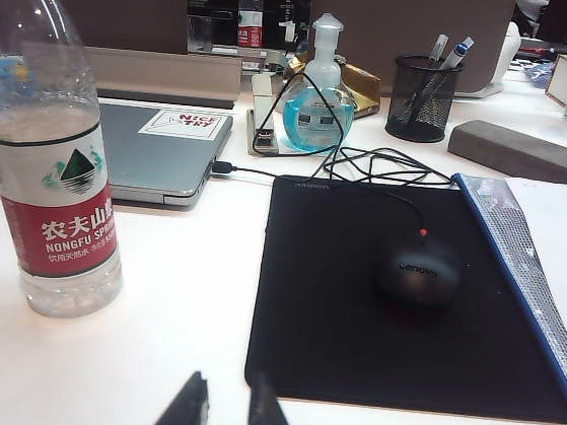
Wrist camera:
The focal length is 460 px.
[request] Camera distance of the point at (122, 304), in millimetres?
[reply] 321 millimetres
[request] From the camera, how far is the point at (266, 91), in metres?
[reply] 0.620 metres
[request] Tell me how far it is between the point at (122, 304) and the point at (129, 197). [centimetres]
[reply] 13.7 centimetres
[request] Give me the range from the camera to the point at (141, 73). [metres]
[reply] 0.764 metres
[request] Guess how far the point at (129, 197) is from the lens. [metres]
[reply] 0.429 metres
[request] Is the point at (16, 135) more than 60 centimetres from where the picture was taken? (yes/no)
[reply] no
